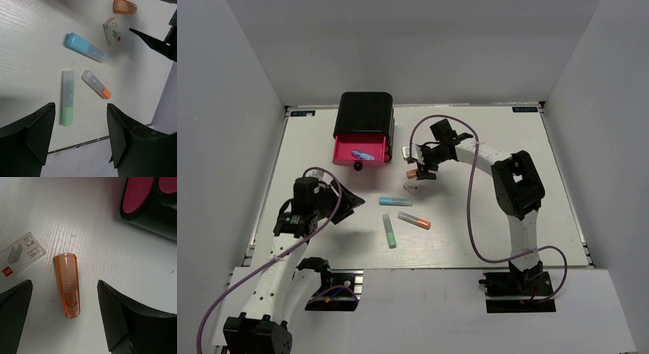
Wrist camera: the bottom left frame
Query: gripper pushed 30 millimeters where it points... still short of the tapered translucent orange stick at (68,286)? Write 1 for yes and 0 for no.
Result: 0
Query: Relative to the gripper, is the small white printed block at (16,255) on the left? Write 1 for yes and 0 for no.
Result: 1
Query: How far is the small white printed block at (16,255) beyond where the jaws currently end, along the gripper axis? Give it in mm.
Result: Approximately 29 millimeters.
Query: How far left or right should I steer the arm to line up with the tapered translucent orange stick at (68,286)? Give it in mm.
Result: Right by 4 millimeters.
